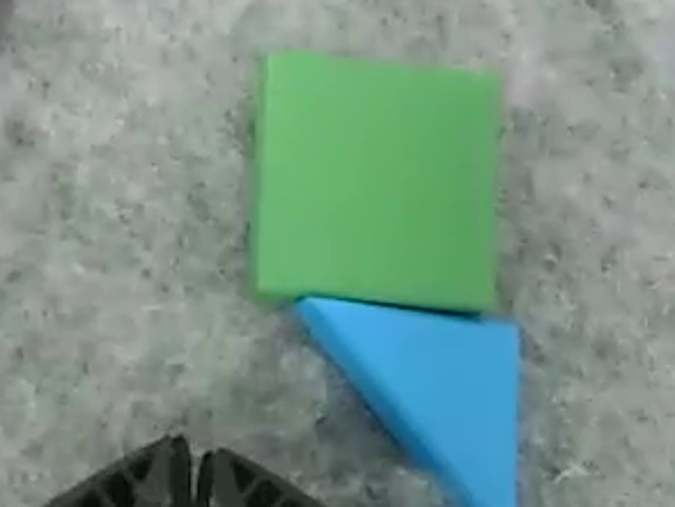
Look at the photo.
> Say the depth of the blue triangle located at (x=437, y=402).
Options: 0.05 m | 0.08 m | 0.15 m
0.15 m
> Depth estimate for the green square located at (x=375, y=182), please.
Options: 0.66 m | 0.25 m | 0.40 m | 0.15 m
0.15 m
> depth from camera for point (x=290, y=462)
Options: 0.23 m | 0.15 m | 0.10 m
0.15 m
> Could you check which is nearer to the camera, point (x=407, y=221) or point (x=616, y=95)?
Options: point (x=407, y=221) | point (x=616, y=95)
point (x=407, y=221)
> Estimate the distance from the camera to point (x=315, y=400).
Options: 0.15 m | 0.11 m
0.15 m
> the depth at point (x=295, y=281)?
Options: 0.15 m | 0.08 m
0.15 m
> From the viewpoint of this shot, is point (x=24, y=356) under 0.07 m away?
Options: Yes | No
No
> Compute the depth of point (x=503, y=246) in camera coordinates.
Options: 0.17 m | 0.32 m
0.17 m
